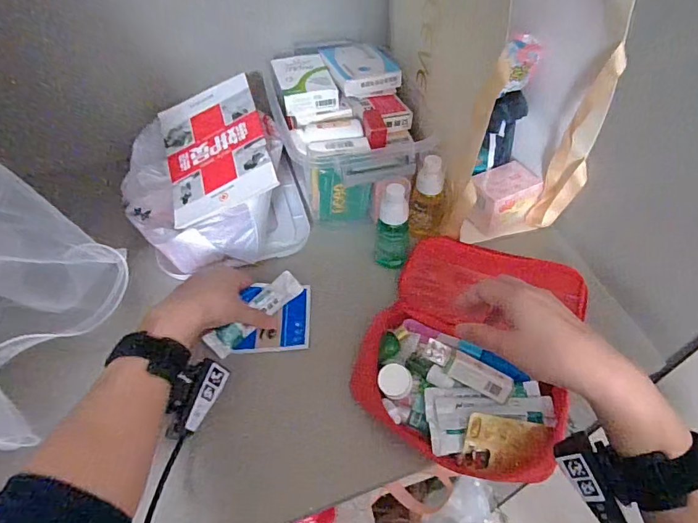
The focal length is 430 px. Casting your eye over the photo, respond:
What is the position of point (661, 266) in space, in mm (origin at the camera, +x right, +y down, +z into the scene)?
(384, 6, 496)

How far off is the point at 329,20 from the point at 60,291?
1.812 ft

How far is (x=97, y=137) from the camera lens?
1.976ft

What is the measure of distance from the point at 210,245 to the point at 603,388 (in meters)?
0.448

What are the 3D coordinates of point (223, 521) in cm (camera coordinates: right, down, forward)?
(-12.6, 26.5, 45.9)

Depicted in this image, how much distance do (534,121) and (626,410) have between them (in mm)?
466

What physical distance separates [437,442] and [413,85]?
47.5 cm

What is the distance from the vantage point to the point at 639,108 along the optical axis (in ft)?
1.568

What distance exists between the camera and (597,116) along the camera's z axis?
0.501 metres

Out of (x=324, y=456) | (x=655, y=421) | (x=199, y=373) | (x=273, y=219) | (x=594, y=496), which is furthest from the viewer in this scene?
(x=273, y=219)

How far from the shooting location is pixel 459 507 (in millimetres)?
1294

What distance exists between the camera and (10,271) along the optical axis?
0.445 m

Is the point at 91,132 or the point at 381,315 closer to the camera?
the point at 381,315

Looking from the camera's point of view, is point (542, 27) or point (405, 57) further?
point (405, 57)

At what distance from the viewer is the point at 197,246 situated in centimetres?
54.9

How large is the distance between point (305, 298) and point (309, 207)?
0.483ft

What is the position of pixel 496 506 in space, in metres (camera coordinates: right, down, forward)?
(0.422, 0.699, 1.198)

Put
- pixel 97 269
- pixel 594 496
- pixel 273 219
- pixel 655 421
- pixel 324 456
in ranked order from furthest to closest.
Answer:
pixel 273 219 > pixel 324 456 > pixel 97 269 > pixel 594 496 > pixel 655 421

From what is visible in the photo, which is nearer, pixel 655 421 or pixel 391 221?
pixel 655 421

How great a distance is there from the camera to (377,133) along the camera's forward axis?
1.784 ft

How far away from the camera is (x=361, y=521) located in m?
1.000

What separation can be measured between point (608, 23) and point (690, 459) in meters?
0.422

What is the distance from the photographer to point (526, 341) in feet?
1.140
